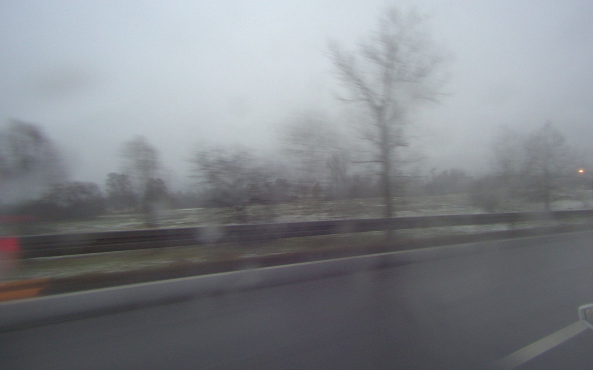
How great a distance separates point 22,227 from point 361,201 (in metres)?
12.5

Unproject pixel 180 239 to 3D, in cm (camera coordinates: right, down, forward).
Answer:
(-202, 85, 520)

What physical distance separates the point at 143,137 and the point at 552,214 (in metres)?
32.4

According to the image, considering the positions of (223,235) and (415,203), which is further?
(415,203)

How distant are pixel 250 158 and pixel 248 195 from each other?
4.23 m

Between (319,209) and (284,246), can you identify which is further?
(284,246)

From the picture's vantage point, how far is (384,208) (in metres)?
29.9

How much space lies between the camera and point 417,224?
816 centimetres

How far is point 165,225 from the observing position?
5.08 m

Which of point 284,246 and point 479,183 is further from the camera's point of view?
point 479,183

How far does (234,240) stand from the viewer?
5.74 meters

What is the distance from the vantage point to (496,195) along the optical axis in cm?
1975

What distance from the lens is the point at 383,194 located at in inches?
1176

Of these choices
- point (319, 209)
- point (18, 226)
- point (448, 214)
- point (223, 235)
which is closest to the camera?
point (18, 226)

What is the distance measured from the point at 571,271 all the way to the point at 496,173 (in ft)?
57.0

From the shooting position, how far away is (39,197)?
176 cm

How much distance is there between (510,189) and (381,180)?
37.3 ft

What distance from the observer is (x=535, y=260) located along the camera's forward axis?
628 cm

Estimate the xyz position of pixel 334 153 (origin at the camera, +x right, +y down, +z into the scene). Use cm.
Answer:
(182, -165, 1565)

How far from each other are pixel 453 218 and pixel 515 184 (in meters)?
14.9

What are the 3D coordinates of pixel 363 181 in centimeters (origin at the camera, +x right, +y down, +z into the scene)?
(276, -24, 1290)

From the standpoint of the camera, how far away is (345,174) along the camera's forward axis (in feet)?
50.2

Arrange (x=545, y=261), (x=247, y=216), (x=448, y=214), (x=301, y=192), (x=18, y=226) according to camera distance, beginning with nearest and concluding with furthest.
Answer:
(x=18, y=226)
(x=545, y=261)
(x=448, y=214)
(x=301, y=192)
(x=247, y=216)
